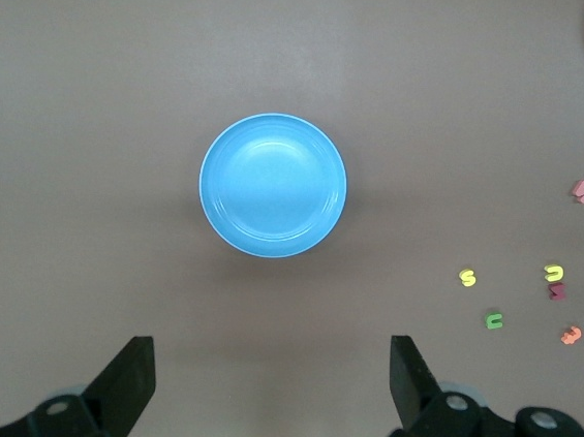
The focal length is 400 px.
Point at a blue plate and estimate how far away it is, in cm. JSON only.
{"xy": [274, 185], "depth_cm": 56.1}
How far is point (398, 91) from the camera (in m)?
0.549
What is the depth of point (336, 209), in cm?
55.4
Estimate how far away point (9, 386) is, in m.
0.603
